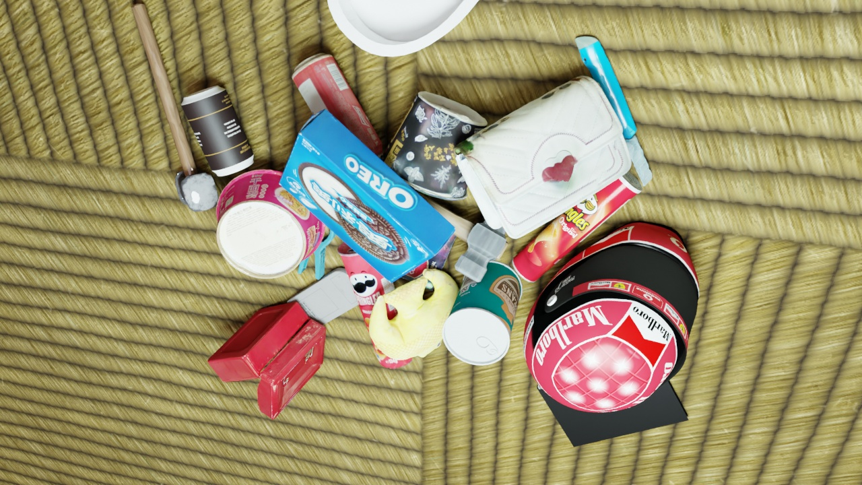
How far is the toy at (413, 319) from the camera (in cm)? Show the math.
Edge pixels: (424, 270), (424, 357)
True size across the view ≈ 14.3 cm
Size in pixels = 357 - 270 = 87 px
Focal length ≈ 620 px
Distance = focal length × true size / size in pixels = 620 × 14.3 / 87 = 101.9 cm
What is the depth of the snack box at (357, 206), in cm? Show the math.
Edge pixels: (296, 138), (431, 259)
True size across the view ≈ 25.8 cm
Size in pixels = √((431 - 296)² + (259 - 138)²) = 181 px
Distance = focal length × true size / size in pixels = 620 × 25.8 / 181 = 88.4 cm
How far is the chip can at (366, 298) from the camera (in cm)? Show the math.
Edge pixels: (345, 244), (391, 369)
True size across the view ≈ 22.7 cm
Size in pixels = √((391 - 345)² + (369 - 244)²) = 133 px
Distance = focal length × true size / size in pixels = 620 × 22.7 / 133 = 105.8 cm
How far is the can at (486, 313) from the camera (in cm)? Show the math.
Edge pixels: (493, 261), (469, 364)
True size across the view ≈ 16.4 cm
Size in pixels = √((493 - 469)² + (364 - 261)²) = 106 px
Distance = focal length × true size / size in pixels = 620 × 16.4 / 106 = 95.9 cm
